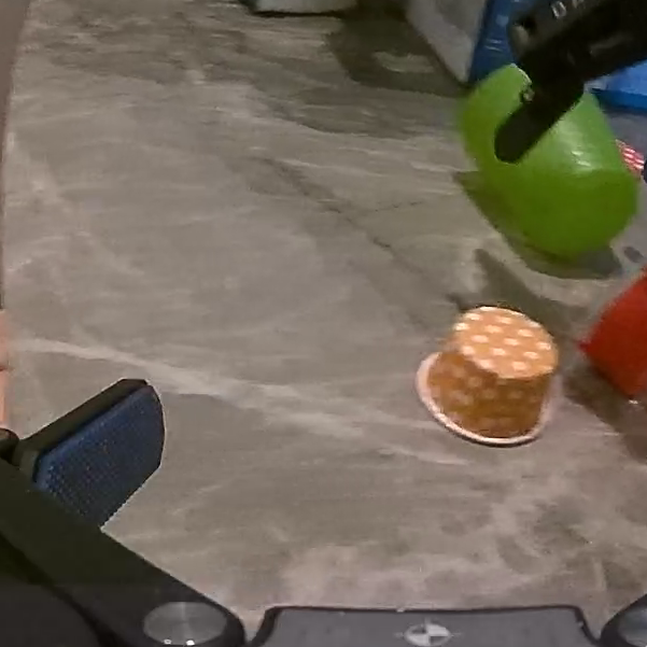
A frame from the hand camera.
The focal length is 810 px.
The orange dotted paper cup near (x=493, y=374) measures 45 millimetres across.
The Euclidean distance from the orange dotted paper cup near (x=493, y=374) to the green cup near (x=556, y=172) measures 128 millimetres.
